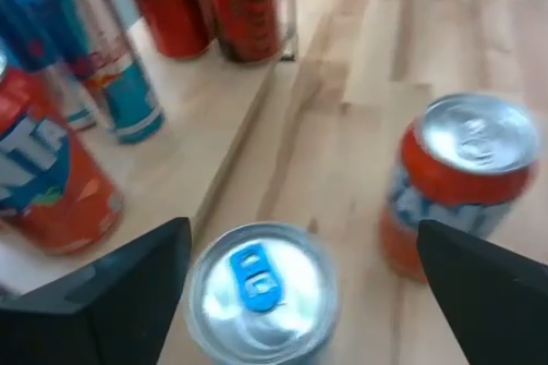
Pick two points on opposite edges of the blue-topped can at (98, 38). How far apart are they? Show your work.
Physical size ≈ 4.5 cm
Opposite edges: (66, 61), (121, 23)
Size in the image = √((121 - 66)² + (61 - 23)²) = 67 px
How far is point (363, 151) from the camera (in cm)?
32.6
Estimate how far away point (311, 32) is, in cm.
45.7
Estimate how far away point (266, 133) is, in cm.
35.4
